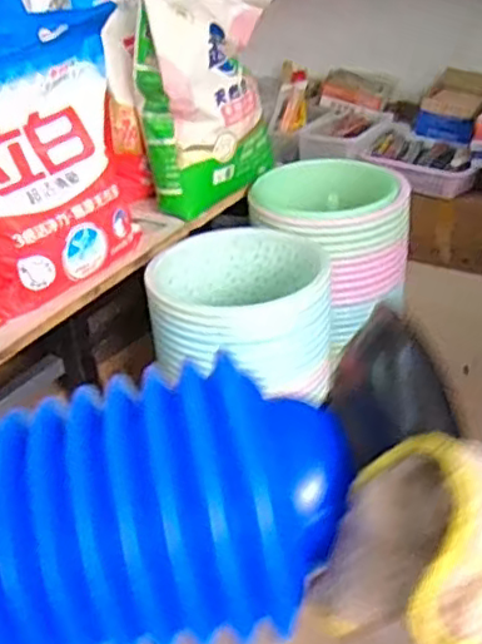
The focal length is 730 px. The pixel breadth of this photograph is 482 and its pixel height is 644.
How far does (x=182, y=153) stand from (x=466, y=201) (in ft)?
3.133

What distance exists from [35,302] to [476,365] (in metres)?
0.973

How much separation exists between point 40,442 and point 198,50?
90.8cm

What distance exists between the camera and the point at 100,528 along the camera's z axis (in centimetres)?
26.0

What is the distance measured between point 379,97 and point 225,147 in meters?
1.147

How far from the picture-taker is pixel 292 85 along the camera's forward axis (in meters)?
2.213

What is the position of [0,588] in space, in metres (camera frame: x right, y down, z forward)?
(-0.087, 0.096, 0.258)

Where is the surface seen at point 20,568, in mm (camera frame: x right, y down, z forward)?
(-80, 89, 260)

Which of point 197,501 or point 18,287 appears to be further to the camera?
point 18,287

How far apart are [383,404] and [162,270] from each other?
830 millimetres

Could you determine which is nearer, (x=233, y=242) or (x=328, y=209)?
(x=233, y=242)

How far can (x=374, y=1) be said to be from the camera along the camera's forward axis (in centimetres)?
212.0

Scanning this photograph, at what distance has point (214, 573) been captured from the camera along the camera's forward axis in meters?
0.257

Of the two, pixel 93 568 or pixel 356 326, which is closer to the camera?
pixel 93 568

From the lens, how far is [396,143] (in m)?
1.949

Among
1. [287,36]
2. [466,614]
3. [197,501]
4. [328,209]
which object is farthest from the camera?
[287,36]

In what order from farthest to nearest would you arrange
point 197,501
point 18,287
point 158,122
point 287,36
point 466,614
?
point 287,36 → point 158,122 → point 18,287 → point 197,501 → point 466,614

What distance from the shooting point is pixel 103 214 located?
100.5 cm

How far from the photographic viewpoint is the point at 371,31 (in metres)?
2.160

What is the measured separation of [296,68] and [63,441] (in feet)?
7.010

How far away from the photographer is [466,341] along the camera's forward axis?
1.618 m

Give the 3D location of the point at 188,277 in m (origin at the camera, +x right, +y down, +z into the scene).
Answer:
(-0.083, -0.069, 1.152)

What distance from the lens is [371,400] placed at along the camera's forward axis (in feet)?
0.996
